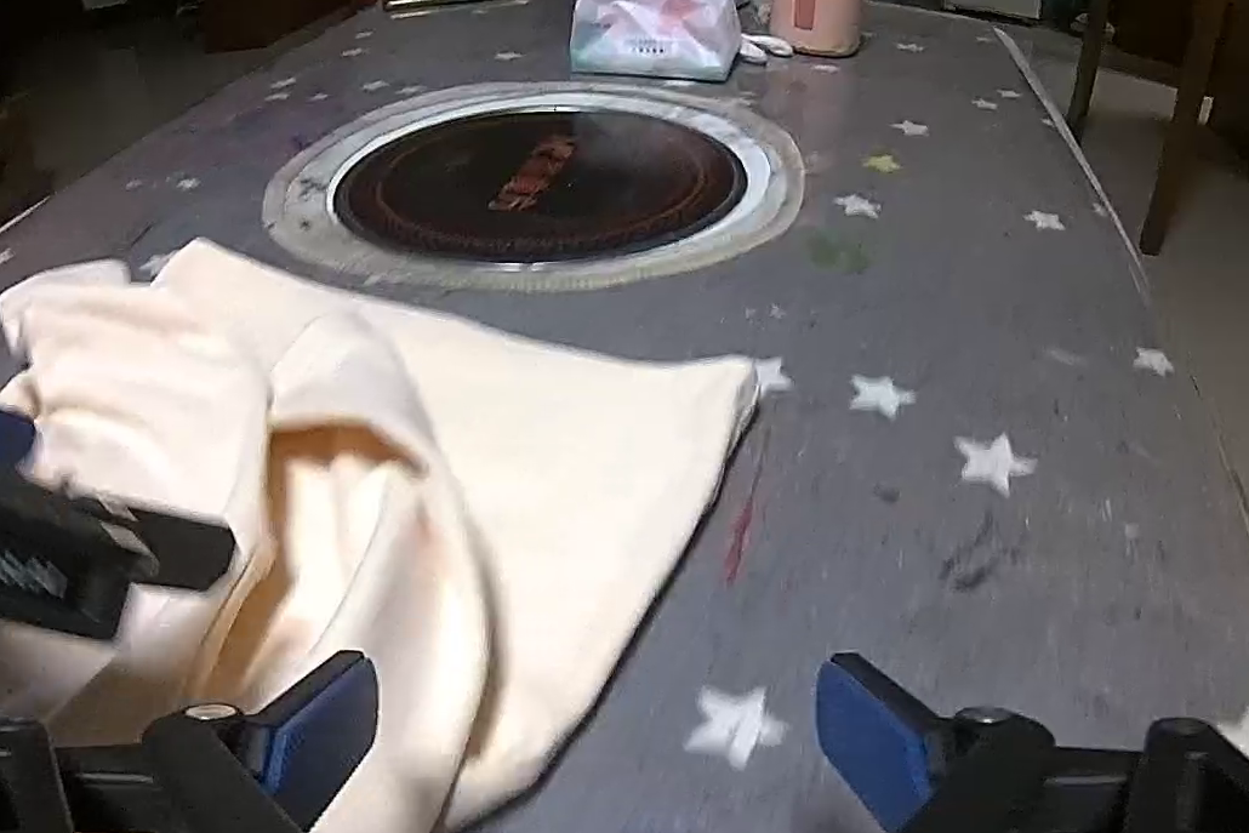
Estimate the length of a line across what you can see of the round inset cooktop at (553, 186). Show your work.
Real size: about 23.6 cm
Edges: (338, 186), (745, 186)
Apparent size = 745 - 338 = 407 px
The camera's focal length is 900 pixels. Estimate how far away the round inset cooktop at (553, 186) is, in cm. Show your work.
Depth = focal length * real size / apparent size = 900 * 23.6 / 407 = 52.2 cm
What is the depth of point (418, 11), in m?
0.87
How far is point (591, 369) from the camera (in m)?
0.33
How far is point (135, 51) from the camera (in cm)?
360.1
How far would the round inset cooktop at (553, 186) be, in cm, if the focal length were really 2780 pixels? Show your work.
Depth = focal length * real size / apparent size = 2780 * 23.6 / 407 = 161.2 cm
